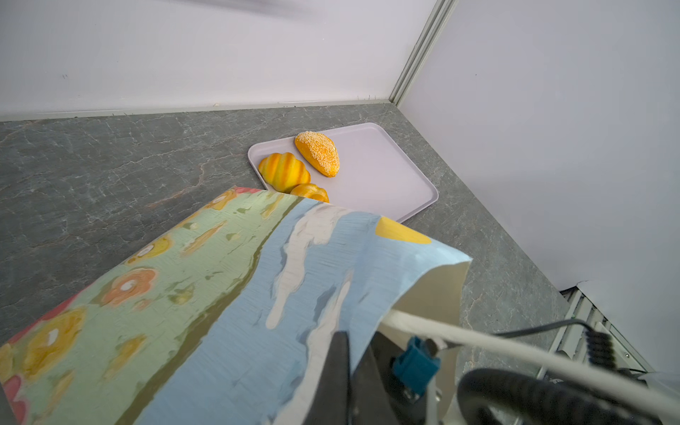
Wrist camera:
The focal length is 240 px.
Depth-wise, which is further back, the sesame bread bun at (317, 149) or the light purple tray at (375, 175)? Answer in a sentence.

The light purple tray is farther.

